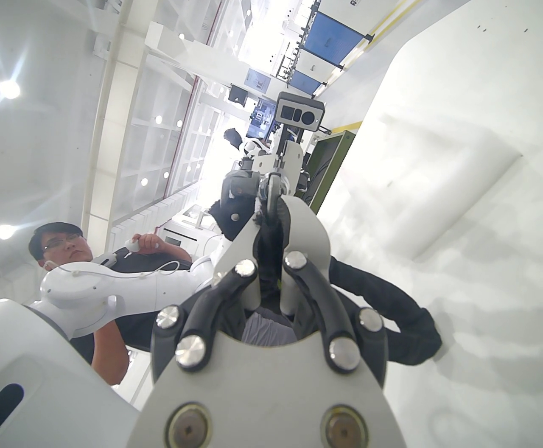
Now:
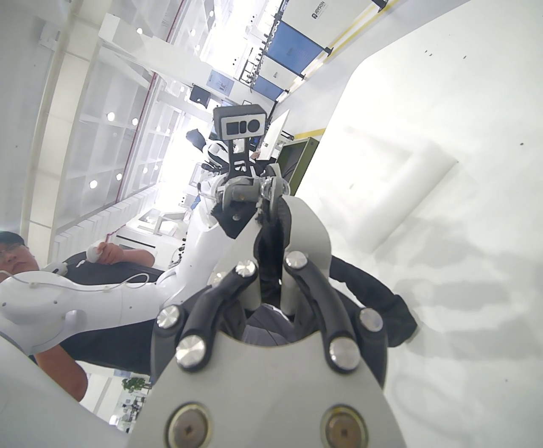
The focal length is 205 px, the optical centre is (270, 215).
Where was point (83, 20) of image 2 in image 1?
[131, 30]
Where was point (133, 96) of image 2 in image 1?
[177, 99]
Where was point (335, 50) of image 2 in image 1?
[377, 36]
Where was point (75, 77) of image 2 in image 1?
[126, 84]
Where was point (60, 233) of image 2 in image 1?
[116, 226]
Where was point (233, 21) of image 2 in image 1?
[269, 18]
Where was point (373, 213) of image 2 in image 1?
[414, 214]
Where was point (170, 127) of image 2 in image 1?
[211, 127]
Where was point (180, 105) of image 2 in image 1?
[220, 105]
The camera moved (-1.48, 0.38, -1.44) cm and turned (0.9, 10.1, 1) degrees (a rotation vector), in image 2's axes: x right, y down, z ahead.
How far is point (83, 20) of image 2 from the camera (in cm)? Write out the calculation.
In image 1: (131, 30)
Lens distortion: too large to triangulate
Depth by eye ≈ 242.4 cm
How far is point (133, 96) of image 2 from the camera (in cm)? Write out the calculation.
In image 1: (177, 99)
Lens distortion: too large to triangulate
Depth by eye ≈ 428.9 cm
